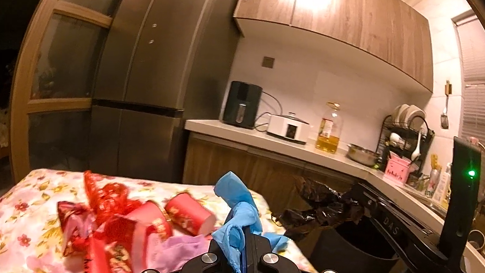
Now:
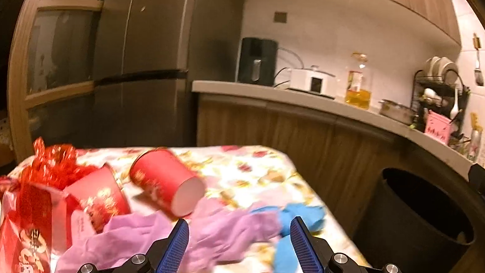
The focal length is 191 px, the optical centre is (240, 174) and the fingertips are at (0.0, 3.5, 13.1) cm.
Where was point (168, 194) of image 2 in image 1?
[197, 225]
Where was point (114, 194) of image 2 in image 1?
[164, 223]
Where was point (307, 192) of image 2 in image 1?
[277, 225]
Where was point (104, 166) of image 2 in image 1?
[149, 202]
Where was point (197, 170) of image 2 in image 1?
[203, 207]
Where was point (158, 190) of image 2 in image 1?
[190, 221]
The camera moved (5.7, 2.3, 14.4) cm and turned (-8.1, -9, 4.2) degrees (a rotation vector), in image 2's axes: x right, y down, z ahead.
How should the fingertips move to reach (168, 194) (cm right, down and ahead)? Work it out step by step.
In image 1: (197, 225)
Lens distortion: small
Without the rotation = (197, 225) rotated by (8.1, 9, -4.2) degrees = (231, 198)
Disparity in x = 231 - 168 = 63 px
Pixels from centre = 231 - 240 = -9 px
Depth = (focal length · move right - pixels from centre · move ahead) / disparity = (191 · 5.7 - (-9) · 14.4) / 63 = (1088.7 - (-129.6)) / 63 = 1218.3 / 63 = 19.3 cm
Right of the camera ≈ -7.6 cm
Down from the camera ≈ 2.2 cm
From the fingertips = (right, down, depth) - fingertips = (-7.6, 2.2, 19.3) - (0.0, 3.5, 13.1) = (-7.6, -1.3, 6.2) cm
If I closed now, would that point be between the fingertips? no
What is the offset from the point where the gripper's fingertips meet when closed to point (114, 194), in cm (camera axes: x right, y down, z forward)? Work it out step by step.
In image 1: (164, 223)
Lens distortion: too large to triangulate
Depth by eye ≈ 16.4 cm
Right of the camera ≈ -12.9 cm
Down from the camera ≈ 2.1 cm
From the fingertips = (right, down, depth) - fingertips = (-12.9, 2.1, 16.4) - (0.0, 3.5, 13.1) = (-12.9, -1.4, 3.3) cm
If I closed now, would that point be between the fingertips? no
